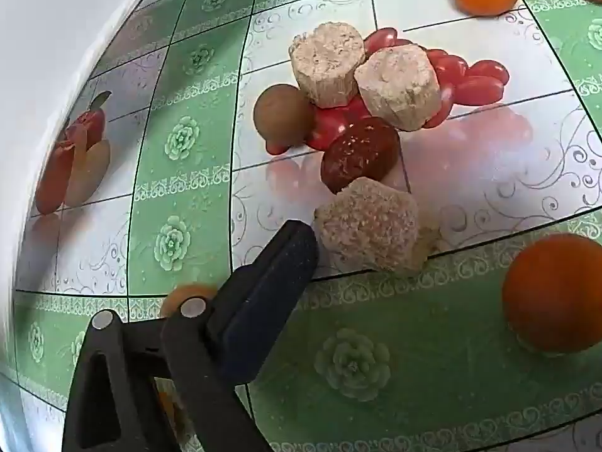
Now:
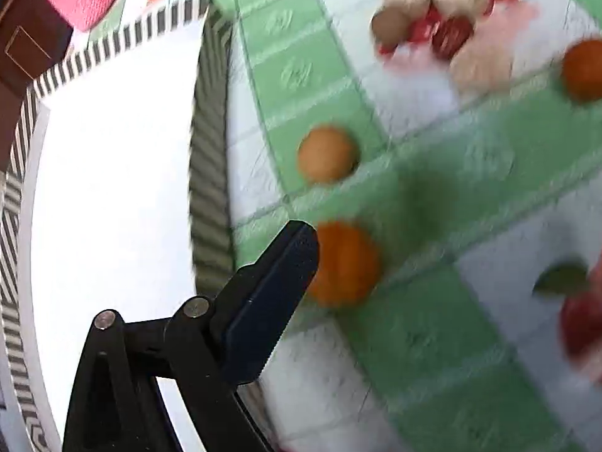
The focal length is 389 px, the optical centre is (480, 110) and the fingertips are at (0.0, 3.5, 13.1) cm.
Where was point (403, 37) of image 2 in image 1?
[297, 133]
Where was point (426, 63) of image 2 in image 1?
[315, 185]
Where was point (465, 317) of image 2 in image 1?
out of view
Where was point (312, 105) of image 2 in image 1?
[181, 189]
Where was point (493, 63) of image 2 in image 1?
[385, 228]
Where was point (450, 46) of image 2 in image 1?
[345, 170]
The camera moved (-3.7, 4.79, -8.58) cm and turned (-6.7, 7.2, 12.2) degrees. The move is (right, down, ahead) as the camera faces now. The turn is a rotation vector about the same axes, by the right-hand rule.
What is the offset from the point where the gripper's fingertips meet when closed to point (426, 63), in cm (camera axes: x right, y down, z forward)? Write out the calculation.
In image 1: (315, 185)
Lens distortion: noticeable, but triangulation still works here
With the camera's turn undone = (315, 185) rotated by (6.7, -7.2, -12.2) degrees = (275, 182)
Shift in x = 275 − 426 = -151 px
Pixels from centre = 275 − 480 = -205 px
Depth = (focal length × move right − pixels from centre × move ahead) ÷ shift = (389 × (-3.7) − (-205) × (-8.58)) ÷ (-151) = (-1439.3 − 1758.9) ÷ (-151) = -3198.2 ÷ (-151) = 21.2 cm
Right of the camera = (x − centre x) × depth ÷ focal length = (426 − 480) × 21.2 ÷ 389 = -2.9 cm
Down from the camera = (y − centre y) × depth ÷ focal length = (63 − 110) × 21.2 ÷ 389 = -2.6 cm
Offset = (right, down, depth) − fingertips = (-2.9, -2.6, 21.2) − (0.0, 3.5, 13.1) = (-2.9, -6.1, 8.1) cm
Between the fingers? no
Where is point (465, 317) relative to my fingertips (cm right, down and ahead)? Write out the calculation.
In image 1: out of view, so can't triangulate
Depth ≈ 14.3 cm
Right of the camera ≈ -0.6 cm
Down from the camera ≈ 8.5 cm
Offset = (right, down, depth) − fingertips = (-0.6, 8.5, 14.3) − (0.0, 3.5, 13.1) = (-0.6, 5.0, 1.2) cm
Between the fingers? no
